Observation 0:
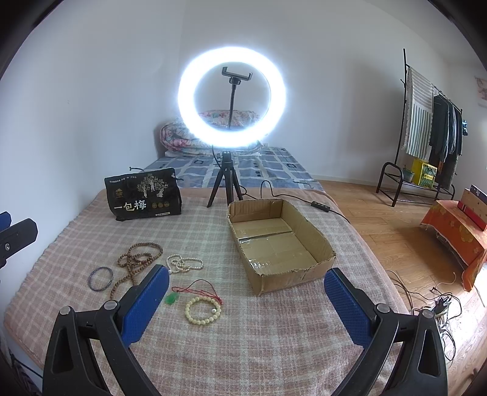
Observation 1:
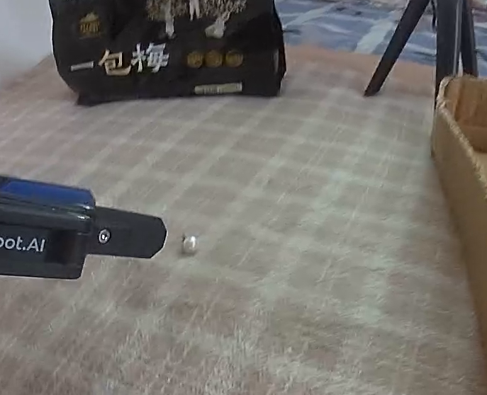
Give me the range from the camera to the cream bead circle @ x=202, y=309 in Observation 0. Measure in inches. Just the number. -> 11.3
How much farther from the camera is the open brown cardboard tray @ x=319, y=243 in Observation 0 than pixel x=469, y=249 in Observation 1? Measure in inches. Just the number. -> 6.8
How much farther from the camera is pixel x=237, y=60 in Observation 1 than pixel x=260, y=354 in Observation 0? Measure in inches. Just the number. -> 7.5
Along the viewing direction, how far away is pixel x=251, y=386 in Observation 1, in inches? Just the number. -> 6.5
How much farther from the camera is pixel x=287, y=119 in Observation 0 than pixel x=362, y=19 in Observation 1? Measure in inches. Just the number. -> 28.9
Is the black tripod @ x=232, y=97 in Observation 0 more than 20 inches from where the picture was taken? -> no
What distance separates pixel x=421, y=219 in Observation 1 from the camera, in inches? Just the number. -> 9.9
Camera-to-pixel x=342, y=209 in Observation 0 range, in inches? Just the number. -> 51.8
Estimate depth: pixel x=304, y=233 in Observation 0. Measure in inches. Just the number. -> 17.2
